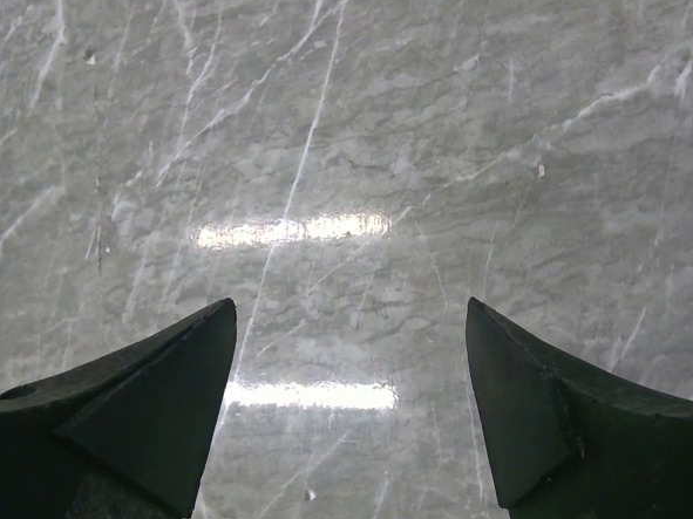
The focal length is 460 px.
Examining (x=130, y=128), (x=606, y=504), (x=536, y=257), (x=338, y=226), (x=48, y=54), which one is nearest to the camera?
(x=606, y=504)

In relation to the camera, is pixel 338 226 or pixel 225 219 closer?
pixel 338 226

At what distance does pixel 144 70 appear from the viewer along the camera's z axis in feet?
1.206

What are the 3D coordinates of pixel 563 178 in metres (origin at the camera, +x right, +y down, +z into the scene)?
(0.131, -0.049, 0.272)

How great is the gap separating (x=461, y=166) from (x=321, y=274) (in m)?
0.117

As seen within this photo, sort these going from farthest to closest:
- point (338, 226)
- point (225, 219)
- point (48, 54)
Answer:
point (48, 54) → point (225, 219) → point (338, 226)

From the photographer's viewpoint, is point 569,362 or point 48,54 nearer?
point 569,362

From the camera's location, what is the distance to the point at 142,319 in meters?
0.363

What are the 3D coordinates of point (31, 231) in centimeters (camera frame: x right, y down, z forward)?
(-26.9, -2.4, 40.0)

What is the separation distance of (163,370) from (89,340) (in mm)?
329

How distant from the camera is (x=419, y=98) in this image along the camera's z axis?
0.300 meters

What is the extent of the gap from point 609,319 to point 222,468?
0.923 feet

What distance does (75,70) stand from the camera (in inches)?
15.33

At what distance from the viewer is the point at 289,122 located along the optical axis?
1.077 ft

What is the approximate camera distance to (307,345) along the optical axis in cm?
32.0

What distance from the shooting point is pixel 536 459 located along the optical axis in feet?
0.279

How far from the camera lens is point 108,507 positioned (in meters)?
0.080

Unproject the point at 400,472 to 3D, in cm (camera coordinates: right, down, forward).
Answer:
(3.5, 13.9, 29.9)

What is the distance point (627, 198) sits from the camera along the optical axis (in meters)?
0.261

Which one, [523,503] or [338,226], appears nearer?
[523,503]

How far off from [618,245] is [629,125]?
0.071 m

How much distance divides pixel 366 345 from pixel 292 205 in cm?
10.9

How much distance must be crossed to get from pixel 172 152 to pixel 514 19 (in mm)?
260
